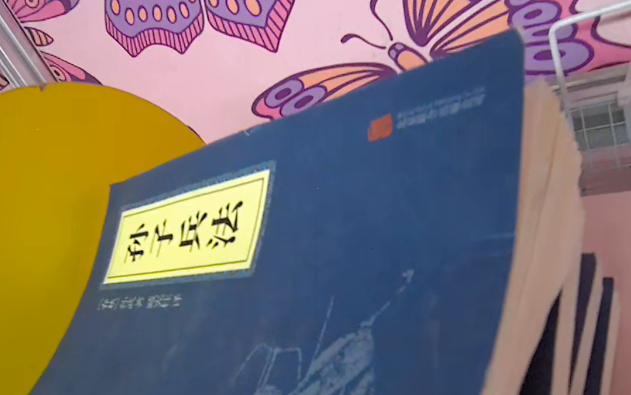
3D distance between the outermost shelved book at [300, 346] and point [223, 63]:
38 cm
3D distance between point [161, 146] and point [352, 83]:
18 cm
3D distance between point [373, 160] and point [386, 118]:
1 cm
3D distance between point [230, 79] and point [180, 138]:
20 cm
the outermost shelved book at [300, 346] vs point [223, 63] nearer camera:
the outermost shelved book at [300, 346]
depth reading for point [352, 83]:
41 cm
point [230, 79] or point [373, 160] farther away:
point [230, 79]
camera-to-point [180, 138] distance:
27 cm
